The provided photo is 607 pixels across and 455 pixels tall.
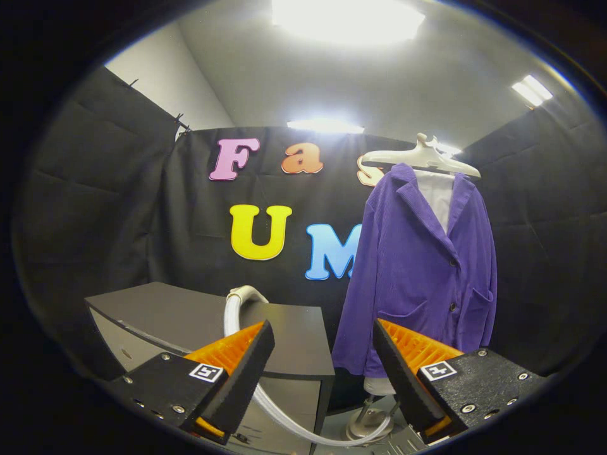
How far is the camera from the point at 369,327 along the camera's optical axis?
381mm

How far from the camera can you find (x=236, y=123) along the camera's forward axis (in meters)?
2.70

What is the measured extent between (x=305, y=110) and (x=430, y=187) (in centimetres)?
257.8

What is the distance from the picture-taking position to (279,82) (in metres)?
1.78

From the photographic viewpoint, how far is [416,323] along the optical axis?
355 mm

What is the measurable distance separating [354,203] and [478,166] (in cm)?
76.8

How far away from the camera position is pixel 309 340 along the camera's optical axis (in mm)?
299

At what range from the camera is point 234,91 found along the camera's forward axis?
1.89 metres

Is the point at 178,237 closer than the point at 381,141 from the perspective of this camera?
Yes

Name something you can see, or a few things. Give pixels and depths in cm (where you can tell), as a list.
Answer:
- purple jacket [420, 272]: 38.5 cm
- white steamer hose [234, 313]
- grey cabinet [190, 322]: 30.3 cm
- white hanger [421, 158]

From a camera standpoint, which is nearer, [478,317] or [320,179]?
[478,317]

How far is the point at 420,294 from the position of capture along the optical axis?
37.4 cm

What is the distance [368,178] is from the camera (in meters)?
1.06

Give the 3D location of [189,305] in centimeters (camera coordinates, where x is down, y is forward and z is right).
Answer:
(19.7, 38.8, -26.4)

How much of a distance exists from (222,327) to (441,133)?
3.29 metres

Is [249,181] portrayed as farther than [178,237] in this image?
Yes

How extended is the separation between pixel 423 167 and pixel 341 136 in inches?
32.72

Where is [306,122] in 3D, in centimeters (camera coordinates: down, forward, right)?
(-171.6, 261.5, 1.7)
